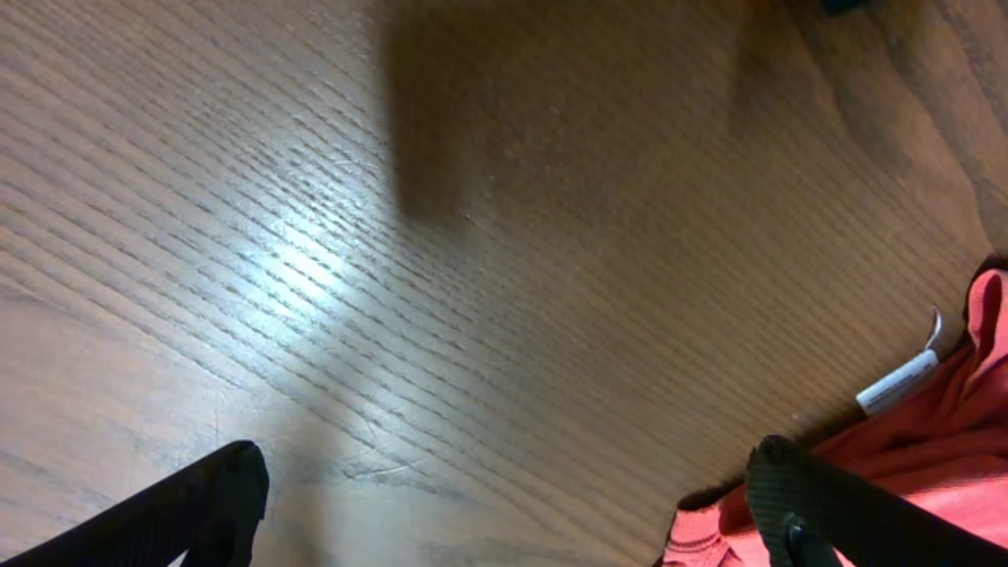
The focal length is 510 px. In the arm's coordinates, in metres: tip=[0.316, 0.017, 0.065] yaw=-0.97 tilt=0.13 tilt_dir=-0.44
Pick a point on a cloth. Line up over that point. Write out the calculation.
Cloth: at (930, 449)
Going straight down, the gripper lands at: (479, 297)
Error right in the picture ≈ 0.174 m
Error up in the picture ≈ -0.065 m
Picture right, in the arm's axes = (cos(yaw), sin(yaw)) = (cos(-0.97), sin(-0.97)) = (0.565, -0.825)
Picture up, in the arm's axes = (-sin(yaw), cos(yaw)) = (0.825, 0.565)
Move = error right × picture right + error up × picture up = 0.174 × (0.565, -0.825) + (-0.065) × (0.825, 0.565) = (0.045, -0.180) m
New position = tip + move = (0.316, 0.017) + (0.045, -0.180) = (0.361, -0.163) m
Distance to move = √(0.045² + (-0.180)²) = 0.186 m
Already lined up (within 0.02 m)? 0.186 ≥ 0.02, so no
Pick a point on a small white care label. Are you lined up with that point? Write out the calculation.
Small white care label: at (887, 392)
Going straight down, the gripper lands at: (479, 297)
Error right in the picture ≈ 0.158 m
Error up in the picture ≈ -0.045 m
Picture right, in the arm's axes = (cos(yaw), sin(yaw)) = (cos(-0.97), sin(-0.97)) = (0.565, -0.825)
Picture up, in the arm's axes = (-sin(yaw), cos(yaw)) = (0.825, 0.565)
Move = error right × picture right + error up × picture up = 0.158 × (0.565, -0.825) + (-0.045) × (0.825, 0.565) = (0.052, -0.156) m
New position = tip + move = (0.316, 0.017) + (0.052, -0.156) = (0.368, -0.139) m
Distance to move = √(0.052² + (-0.156)²) = 0.164 m
Lined up (within 0.02 m)? 0.164 ≥ 0.02, so no
